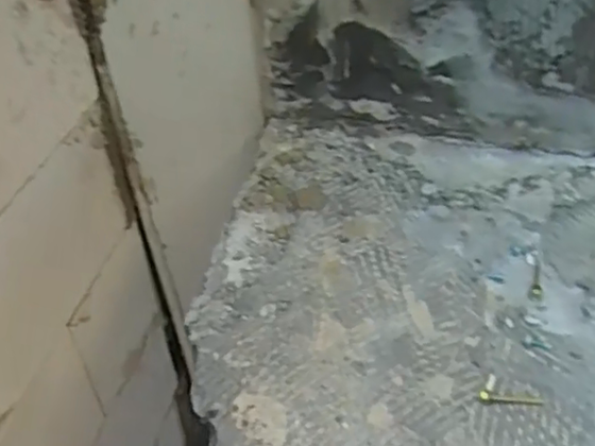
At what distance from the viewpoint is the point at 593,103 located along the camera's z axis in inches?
28.25

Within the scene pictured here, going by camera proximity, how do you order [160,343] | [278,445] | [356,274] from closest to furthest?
[278,445] < [356,274] < [160,343]

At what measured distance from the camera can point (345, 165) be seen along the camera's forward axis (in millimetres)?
761

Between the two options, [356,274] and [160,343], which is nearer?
[356,274]

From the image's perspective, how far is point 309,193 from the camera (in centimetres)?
73.6

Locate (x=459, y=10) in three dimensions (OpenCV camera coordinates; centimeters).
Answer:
(16.1, -21.2, 69.4)

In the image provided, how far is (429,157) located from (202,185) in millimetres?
323

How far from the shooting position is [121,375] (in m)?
1.021

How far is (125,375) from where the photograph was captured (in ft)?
3.411

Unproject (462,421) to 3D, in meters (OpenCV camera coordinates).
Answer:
(0.125, 0.150, 0.529)

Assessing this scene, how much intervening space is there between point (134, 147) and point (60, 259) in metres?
0.188

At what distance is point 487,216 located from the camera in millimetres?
696

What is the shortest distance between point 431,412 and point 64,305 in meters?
0.492

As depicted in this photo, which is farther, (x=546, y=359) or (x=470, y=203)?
(x=470, y=203)

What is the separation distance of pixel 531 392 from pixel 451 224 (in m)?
0.198

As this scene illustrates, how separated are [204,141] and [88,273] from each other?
8.71 inches

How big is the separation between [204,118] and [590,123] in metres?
0.451

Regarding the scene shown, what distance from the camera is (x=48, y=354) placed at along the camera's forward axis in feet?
2.711

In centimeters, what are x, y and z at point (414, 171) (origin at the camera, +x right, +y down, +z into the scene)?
(12.6, -5.5, 74.9)

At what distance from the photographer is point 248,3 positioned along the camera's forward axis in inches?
29.73

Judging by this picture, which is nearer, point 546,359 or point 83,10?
point 546,359

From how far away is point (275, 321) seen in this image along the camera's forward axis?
61.1 centimetres

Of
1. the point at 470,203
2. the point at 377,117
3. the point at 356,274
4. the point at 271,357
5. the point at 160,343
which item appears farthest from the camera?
the point at 160,343
